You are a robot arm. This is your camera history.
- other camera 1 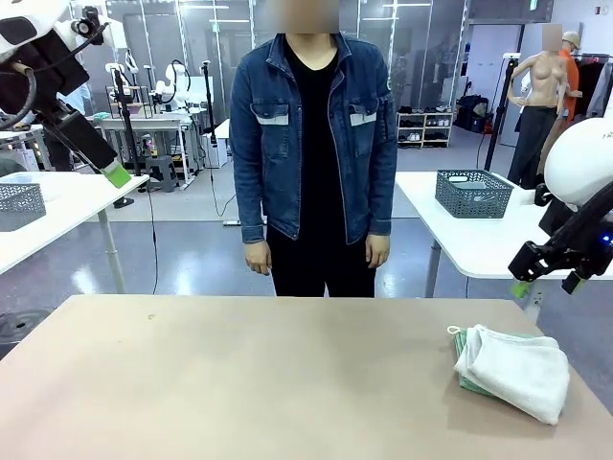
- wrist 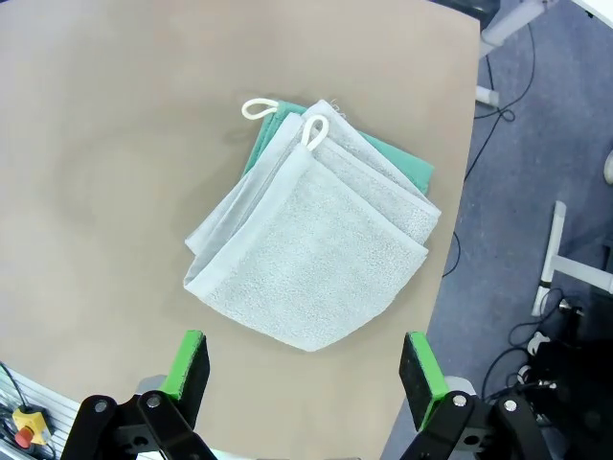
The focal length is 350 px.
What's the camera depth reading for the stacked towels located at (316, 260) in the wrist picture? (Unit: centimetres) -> 30.3
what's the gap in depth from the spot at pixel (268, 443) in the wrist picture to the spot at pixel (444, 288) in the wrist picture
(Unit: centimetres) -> 90.0
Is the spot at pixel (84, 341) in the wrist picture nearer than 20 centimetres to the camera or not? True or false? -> false
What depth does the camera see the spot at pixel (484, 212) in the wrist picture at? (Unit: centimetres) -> 124.7
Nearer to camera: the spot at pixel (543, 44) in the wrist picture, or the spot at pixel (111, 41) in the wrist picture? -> spot at pixel (111, 41) in the wrist picture
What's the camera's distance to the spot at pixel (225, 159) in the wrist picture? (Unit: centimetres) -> 34.4
